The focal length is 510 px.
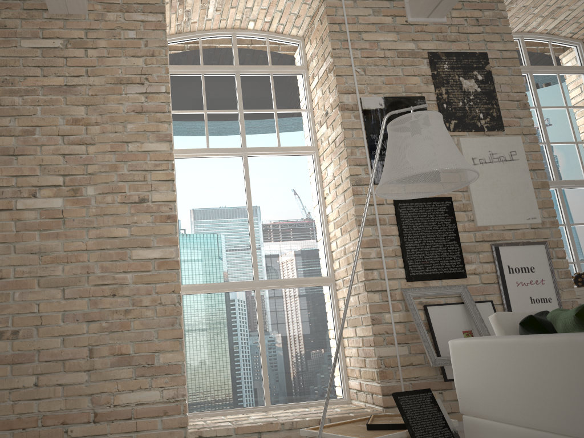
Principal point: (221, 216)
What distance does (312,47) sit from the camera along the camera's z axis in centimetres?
494

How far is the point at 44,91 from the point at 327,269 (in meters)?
2.87

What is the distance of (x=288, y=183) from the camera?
484 centimetres

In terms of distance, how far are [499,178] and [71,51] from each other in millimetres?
3733

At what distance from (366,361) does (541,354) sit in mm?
1924

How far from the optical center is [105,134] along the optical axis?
158 inches

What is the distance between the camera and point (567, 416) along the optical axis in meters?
2.03

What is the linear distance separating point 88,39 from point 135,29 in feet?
1.30

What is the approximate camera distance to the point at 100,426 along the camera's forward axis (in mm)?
3455

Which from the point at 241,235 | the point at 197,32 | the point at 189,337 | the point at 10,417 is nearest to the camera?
the point at 10,417

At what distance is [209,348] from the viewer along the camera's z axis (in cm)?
436

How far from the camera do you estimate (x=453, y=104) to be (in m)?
4.46

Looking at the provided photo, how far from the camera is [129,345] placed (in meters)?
3.62

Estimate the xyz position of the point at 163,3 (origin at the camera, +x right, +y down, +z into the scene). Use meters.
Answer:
(-0.50, -1.83, 4.37)

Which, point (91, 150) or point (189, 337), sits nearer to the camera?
point (91, 150)

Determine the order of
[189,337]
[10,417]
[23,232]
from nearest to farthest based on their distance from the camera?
1. [10,417]
2. [23,232]
3. [189,337]

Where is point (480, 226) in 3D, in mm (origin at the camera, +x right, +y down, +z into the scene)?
(2141, 85, 4209)

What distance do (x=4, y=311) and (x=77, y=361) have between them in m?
0.63

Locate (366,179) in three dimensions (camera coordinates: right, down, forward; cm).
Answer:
(119, -30, 418)

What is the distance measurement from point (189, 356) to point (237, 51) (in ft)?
9.78

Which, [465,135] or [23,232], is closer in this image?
[23,232]

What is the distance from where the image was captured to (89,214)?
3.82 m

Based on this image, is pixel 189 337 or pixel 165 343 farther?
pixel 189 337
